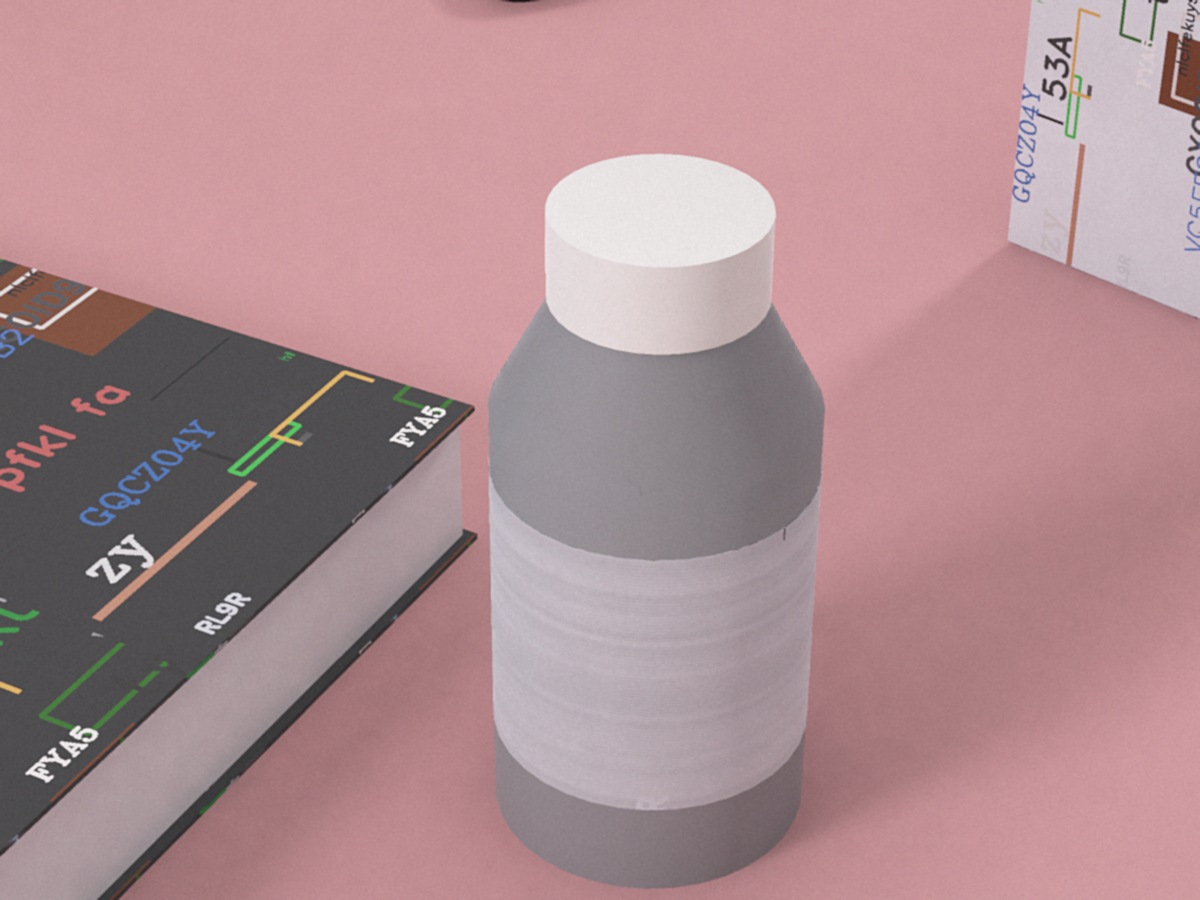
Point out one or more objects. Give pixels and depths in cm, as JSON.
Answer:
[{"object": "bottle", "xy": [653, 533], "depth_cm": 36.7}]

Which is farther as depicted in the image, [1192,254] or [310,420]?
[1192,254]

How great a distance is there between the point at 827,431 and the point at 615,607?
133 mm

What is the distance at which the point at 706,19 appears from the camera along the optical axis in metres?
0.64

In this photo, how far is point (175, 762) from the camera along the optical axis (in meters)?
0.41

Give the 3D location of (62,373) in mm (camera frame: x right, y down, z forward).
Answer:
(-89, -13, 465)

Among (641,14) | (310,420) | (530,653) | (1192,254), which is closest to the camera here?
(530,653)

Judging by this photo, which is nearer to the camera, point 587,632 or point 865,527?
point 587,632

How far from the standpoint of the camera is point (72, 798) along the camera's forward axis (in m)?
0.39

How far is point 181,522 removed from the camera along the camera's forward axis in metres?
0.43

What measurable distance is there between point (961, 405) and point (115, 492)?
15.8cm

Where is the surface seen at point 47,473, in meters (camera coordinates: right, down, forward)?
(-0.087, 0.004, 0.441)

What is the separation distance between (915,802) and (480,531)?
96 mm

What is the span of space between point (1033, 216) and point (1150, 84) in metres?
0.04

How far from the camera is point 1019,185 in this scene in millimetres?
548

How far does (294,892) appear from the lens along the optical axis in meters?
0.40

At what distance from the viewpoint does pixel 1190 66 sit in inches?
20.03

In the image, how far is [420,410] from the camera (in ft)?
1.50
